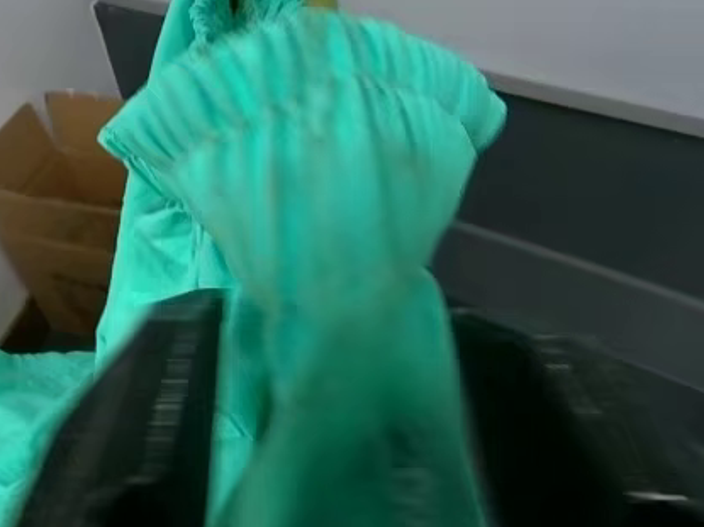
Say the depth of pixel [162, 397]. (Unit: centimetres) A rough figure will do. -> approx. 7 centimetres
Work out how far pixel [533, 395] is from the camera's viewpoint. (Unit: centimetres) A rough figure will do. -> approx. 7 centimetres
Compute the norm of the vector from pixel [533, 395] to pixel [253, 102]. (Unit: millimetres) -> approx. 50 millimetres
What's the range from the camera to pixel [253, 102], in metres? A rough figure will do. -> approx. 0.09 metres
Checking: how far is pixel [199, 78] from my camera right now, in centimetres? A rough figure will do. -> approx. 9 centimetres
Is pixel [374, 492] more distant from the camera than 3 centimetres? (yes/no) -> yes
